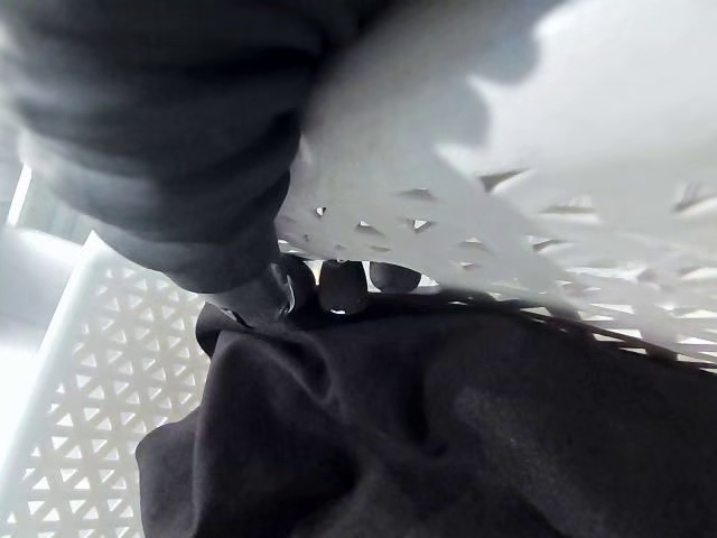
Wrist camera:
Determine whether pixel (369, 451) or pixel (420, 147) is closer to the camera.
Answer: Pixel (420, 147).
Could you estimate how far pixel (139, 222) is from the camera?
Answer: ~6.6 cm.
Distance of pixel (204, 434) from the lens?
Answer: ~11.3 cm.
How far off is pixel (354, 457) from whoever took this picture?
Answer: ~10.4 cm.
